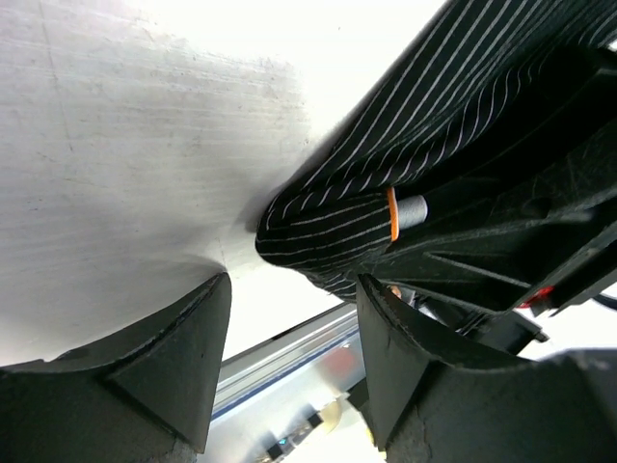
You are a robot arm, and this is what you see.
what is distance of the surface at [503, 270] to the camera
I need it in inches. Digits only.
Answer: 6
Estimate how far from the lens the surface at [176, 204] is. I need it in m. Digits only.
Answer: 0.11
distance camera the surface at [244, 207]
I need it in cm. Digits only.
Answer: 13
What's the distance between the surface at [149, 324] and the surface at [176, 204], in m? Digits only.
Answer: 0.03
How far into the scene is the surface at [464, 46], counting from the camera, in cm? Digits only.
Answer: 12
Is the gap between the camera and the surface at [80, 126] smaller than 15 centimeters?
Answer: yep
